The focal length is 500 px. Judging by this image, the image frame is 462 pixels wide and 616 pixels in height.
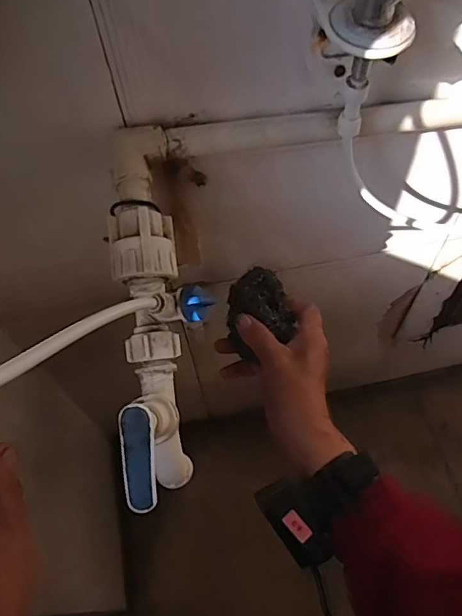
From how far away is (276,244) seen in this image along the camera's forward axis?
1.564ft

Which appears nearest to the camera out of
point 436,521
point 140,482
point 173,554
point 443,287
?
point 140,482

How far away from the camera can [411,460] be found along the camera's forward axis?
795 mm

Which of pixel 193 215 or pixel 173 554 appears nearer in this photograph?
pixel 193 215

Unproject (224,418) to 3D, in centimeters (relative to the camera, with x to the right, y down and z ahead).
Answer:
(-1.0, 18.3, 80.8)

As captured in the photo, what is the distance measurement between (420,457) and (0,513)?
70.8 cm

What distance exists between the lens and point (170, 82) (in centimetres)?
32.0

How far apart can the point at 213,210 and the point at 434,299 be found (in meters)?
0.36

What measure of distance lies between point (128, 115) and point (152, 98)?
0.02 metres

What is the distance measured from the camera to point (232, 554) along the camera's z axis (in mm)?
742

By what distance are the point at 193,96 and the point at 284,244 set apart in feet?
0.60

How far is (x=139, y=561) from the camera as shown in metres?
0.73

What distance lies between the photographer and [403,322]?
2.199 ft

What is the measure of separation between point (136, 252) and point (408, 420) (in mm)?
672

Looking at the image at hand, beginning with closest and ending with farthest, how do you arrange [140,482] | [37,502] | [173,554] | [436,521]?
[140,482]
[436,521]
[37,502]
[173,554]

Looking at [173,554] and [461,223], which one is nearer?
[461,223]

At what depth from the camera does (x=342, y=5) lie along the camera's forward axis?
0.27 metres

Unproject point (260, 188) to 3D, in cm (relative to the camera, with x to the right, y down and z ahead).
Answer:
(2.5, -9.7, 41.0)

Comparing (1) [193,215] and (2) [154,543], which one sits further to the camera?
(2) [154,543]

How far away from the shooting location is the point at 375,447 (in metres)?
0.81

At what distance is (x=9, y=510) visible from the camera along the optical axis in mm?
260

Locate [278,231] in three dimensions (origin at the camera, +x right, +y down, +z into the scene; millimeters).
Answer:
(44, -70, 462)

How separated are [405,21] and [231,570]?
0.73 m
